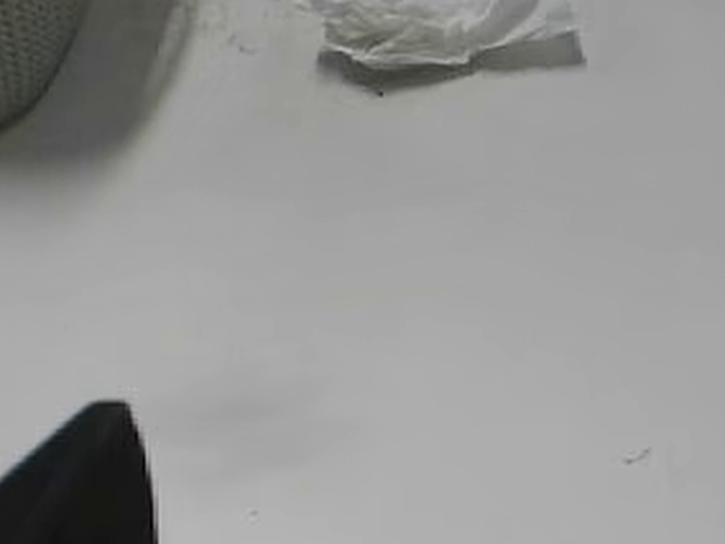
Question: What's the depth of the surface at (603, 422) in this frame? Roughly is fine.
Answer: 368 mm.

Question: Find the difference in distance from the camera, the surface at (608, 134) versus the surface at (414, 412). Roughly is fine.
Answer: 63 mm.

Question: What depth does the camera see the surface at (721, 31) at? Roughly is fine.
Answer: 466 mm.

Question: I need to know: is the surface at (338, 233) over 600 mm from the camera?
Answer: No.

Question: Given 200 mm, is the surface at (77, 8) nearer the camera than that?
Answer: No.

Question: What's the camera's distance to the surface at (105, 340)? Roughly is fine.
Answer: 397 mm.

